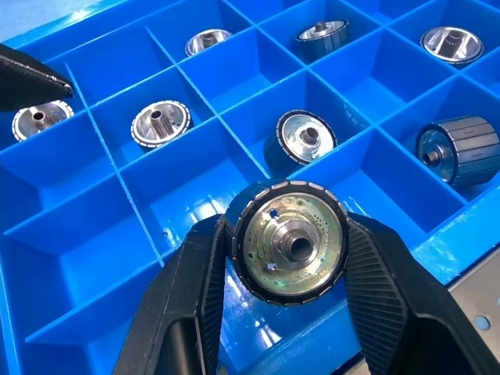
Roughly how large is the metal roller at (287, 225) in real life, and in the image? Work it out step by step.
Real size ≈ 3.5 cm
Endpoints: (287, 180), (287, 305)
Apparent size = 305 − 180 = 125 px
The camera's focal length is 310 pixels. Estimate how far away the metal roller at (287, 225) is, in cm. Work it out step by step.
Distance from the camera = focal length × real size / apparent size = 310 × 3.5 / 125 = 8.7 cm
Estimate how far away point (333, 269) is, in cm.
8.7
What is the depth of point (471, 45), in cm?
18.2
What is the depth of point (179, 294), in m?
0.062
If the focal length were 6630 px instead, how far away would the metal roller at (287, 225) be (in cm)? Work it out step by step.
Distance from the camera = focal length × real size / apparent size = 6630 × 3.5 / 125 = 185.6 cm
